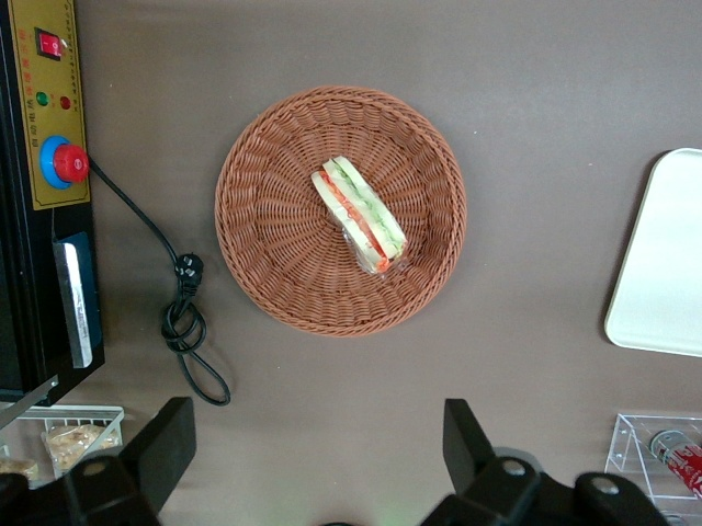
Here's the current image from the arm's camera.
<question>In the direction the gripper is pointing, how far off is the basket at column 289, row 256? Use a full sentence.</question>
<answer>The approach depth from the fingertips to the basket at column 289, row 256 is about 39.4 centimetres.</answer>
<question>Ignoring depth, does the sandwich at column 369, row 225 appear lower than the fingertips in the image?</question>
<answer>No.</answer>
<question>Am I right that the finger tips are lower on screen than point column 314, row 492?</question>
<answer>No.</answer>
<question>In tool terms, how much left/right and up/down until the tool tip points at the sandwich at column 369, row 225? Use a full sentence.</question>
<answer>For a straight-on approach to the sandwich at column 369, row 225, shift the end effector 3.0 centimetres to the right and 5.0 centimetres up.</answer>
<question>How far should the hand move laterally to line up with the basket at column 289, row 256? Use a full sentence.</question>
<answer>The left/right displacement of the basket at column 289, row 256 relative to the tool tip is 7.0 centimetres to the left.</answer>
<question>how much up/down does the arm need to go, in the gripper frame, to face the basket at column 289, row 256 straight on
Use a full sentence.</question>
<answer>In the eye-in-hand camera, the up/down gap between the gripper's aim and the basket at column 289, row 256 is 0.3 centimetres up.</answer>
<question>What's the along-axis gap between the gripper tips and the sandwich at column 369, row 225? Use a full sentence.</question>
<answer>Along the gripper's pointing direction, the sandwich at column 369, row 225 lies ahead of the fingertips by 29.6 centimetres.</answer>
